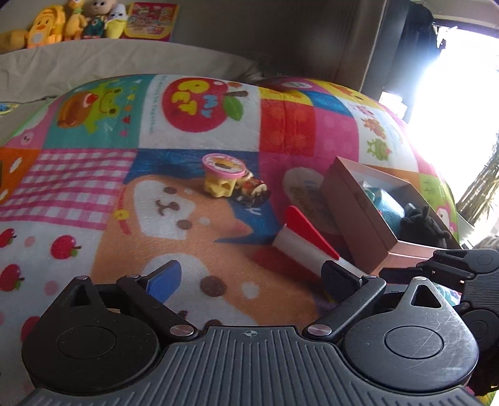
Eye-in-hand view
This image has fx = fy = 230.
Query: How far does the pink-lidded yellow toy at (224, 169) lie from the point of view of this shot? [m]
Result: The pink-lidded yellow toy at (224, 169) sits about 0.274 m away.
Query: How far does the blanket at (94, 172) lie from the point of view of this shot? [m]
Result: The blanket at (94, 172) sits about 0.269 m away.
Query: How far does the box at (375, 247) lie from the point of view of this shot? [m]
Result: The box at (375, 247) sits about 0.236 m away.
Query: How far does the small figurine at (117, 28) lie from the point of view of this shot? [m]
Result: The small figurine at (117, 28) sits about 0.738 m away.
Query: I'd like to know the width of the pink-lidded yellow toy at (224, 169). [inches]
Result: My estimate is 1.9 in.
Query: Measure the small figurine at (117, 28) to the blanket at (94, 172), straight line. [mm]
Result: About 1027 mm apart.
